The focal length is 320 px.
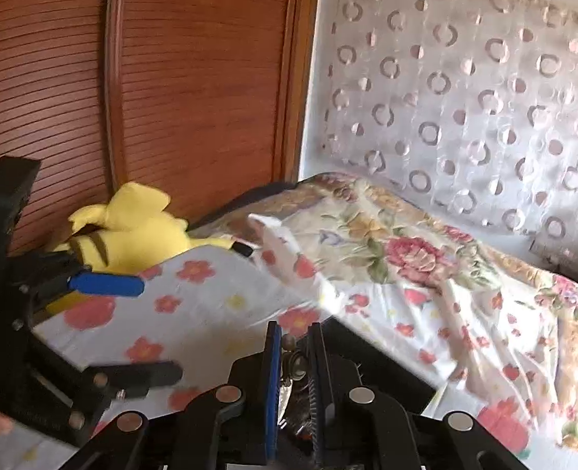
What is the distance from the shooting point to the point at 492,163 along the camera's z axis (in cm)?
156.5

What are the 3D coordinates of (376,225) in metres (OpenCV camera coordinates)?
(0.321, -0.037, 1.143)

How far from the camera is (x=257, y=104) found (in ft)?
3.69

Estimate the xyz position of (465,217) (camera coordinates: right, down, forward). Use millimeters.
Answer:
(1107, -125, 1788)

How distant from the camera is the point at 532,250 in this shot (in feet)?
5.10

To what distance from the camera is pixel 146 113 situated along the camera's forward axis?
2.564ft

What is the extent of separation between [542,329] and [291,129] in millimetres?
1227

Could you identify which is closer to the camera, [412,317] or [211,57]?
[412,317]

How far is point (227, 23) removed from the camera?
84.7 cm

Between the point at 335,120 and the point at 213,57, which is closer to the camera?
the point at 213,57

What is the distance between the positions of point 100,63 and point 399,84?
5.509ft

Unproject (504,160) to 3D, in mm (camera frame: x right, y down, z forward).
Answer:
(1246, -454, 1508)

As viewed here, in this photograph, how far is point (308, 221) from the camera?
3.526 ft

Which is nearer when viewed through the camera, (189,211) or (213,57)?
(213,57)

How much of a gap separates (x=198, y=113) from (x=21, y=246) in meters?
0.66

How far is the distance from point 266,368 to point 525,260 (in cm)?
213.1

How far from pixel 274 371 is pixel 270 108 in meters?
1.22

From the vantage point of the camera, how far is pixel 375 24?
1.65 meters

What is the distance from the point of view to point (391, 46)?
1.66 metres

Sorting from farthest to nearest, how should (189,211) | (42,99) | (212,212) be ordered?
1. (212,212)
2. (189,211)
3. (42,99)

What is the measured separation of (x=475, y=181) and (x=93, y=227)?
1.91 metres

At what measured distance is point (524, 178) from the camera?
1.46 meters

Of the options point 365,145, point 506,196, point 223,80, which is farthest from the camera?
point 365,145
